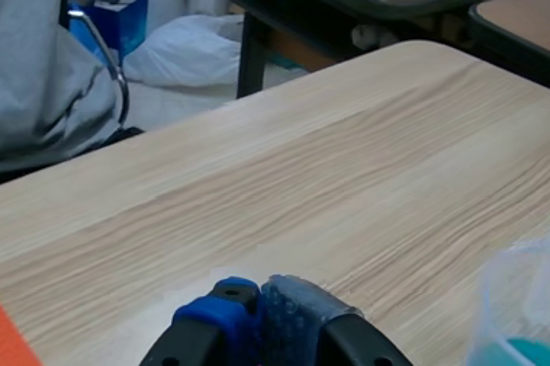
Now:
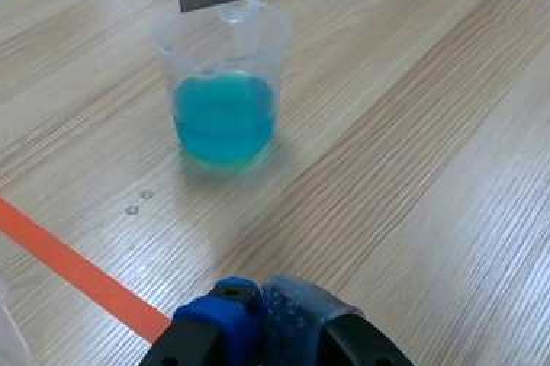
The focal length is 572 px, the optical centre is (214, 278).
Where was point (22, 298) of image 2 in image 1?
out of view
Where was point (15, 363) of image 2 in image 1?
out of view
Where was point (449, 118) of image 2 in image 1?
out of view
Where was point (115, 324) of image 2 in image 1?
out of view
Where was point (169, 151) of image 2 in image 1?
out of view
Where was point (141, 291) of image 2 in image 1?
out of view
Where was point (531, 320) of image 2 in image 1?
out of view
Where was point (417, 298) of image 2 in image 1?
out of view
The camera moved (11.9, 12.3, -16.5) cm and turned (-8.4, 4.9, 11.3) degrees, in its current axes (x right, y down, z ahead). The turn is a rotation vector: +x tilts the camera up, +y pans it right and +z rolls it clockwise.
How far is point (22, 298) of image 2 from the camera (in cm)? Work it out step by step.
In image 1: out of view, so can't triangulate
Depth by eye ≈ 36.2 cm
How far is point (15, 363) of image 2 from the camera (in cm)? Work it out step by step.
In image 1: out of view, so can't triangulate
Depth by eye ≈ 29.8 cm
